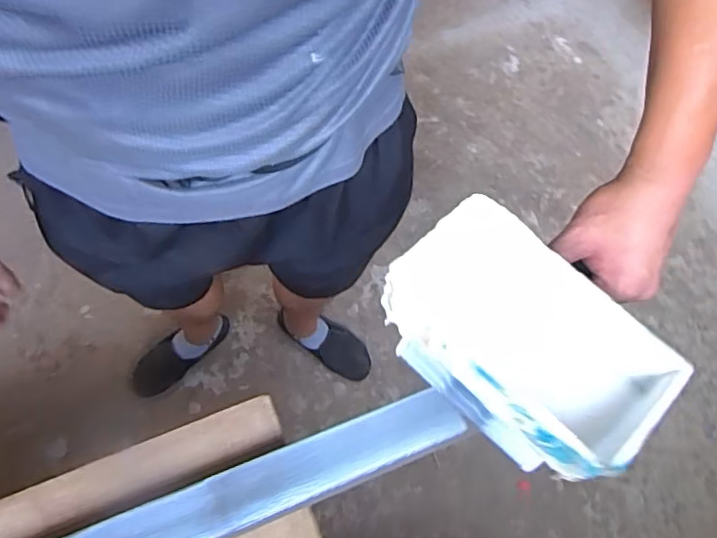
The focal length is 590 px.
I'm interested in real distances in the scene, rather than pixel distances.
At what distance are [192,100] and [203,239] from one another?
0.278 meters

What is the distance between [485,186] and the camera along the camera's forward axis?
4.999 feet

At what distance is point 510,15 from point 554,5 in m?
0.157

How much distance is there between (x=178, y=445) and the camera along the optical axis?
1.944 feet

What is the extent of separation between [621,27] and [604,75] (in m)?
0.188

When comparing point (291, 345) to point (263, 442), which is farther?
point (291, 345)

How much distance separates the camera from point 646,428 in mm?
370

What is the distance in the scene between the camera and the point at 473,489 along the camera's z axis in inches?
50.50

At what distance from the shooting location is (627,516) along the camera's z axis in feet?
4.113

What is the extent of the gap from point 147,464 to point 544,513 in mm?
987

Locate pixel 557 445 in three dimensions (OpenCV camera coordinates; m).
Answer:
(0.128, 0.113, 0.377)

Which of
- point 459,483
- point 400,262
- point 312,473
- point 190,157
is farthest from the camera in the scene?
point 459,483

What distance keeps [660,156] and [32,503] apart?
627 millimetres

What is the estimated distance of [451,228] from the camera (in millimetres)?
422

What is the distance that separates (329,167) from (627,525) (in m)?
1.139

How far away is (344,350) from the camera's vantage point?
4.306 ft

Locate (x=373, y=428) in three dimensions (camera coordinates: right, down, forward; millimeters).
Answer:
(15, 157, 577)

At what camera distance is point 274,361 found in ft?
4.503

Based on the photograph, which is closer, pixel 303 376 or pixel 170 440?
pixel 170 440

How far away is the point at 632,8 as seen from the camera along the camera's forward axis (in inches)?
68.44

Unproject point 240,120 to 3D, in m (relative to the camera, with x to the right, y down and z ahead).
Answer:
(-0.068, -0.085, 0.338)

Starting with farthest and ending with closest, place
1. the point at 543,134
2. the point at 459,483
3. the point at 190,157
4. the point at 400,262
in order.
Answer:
the point at 543,134, the point at 459,483, the point at 400,262, the point at 190,157
